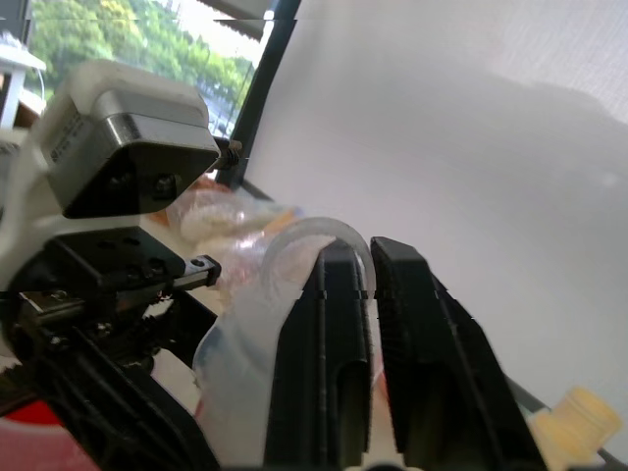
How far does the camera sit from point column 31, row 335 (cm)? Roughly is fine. approximately 12 cm
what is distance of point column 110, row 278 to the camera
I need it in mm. approximately 126 mm
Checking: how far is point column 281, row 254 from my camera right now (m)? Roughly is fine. approximately 0.11 m
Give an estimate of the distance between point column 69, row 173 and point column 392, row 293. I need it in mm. approximately 99 mm
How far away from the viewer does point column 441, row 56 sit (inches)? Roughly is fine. approximately 26 in
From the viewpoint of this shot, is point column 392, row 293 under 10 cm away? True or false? true
